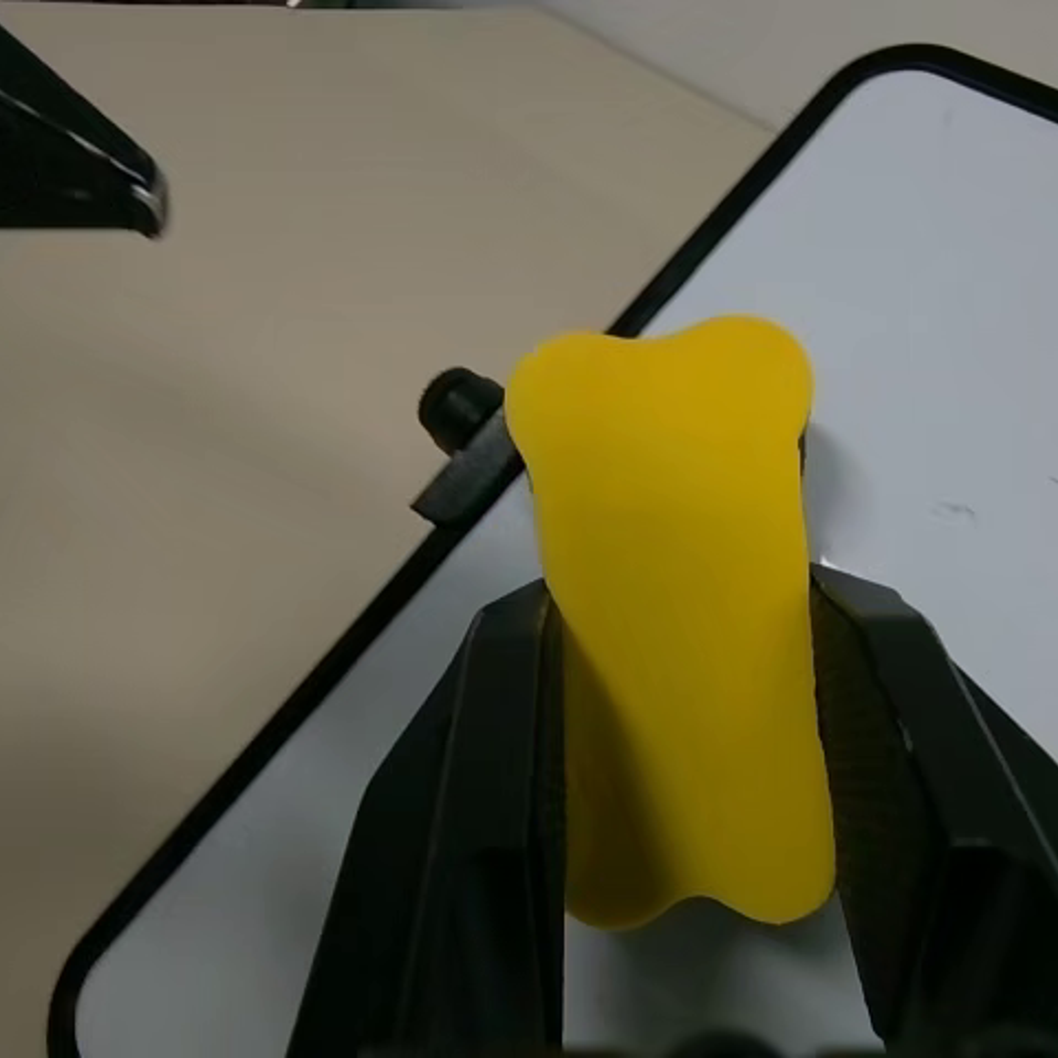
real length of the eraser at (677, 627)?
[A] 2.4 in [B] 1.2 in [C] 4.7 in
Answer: [A]
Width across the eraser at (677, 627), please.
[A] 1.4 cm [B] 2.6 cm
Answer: [B]
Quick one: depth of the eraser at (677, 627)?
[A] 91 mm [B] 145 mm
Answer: [A]
